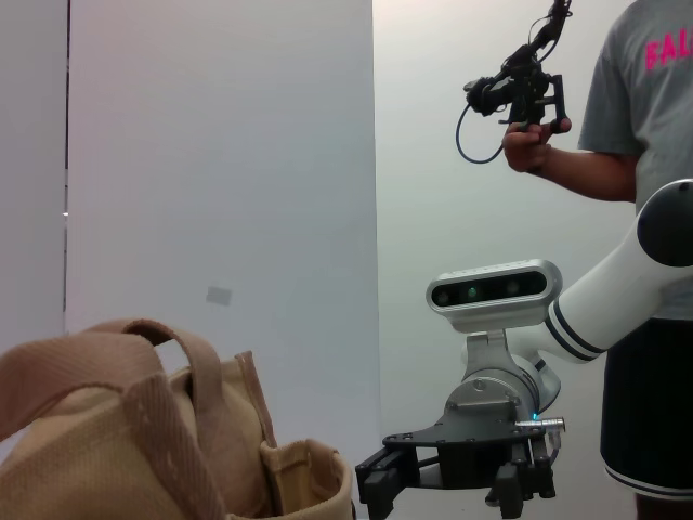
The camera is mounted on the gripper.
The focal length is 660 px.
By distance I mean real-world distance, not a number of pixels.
The distance separating the spot at pixel <214, 158> and the spot at pixel <34, 74> is roughly 9.8 in.
The spot at pixel <214, 158> lies at roughly 35.2 in from the camera.
Along the camera's viewing axis, the spot at pixel <34, 74> is 33.6 in out.
The z-distance from the camera to the spot at pixel <212, 198> is 35.0 in.
The depth at the spot at pixel <366, 98> is 34.4 in.
Looking at the spot at pixel <197, 262> and the spot at pixel <598, 29>, the camera sits closer to the spot at pixel <197, 262>.
The depth at the spot at pixel <290, 60> is 35.0 in.
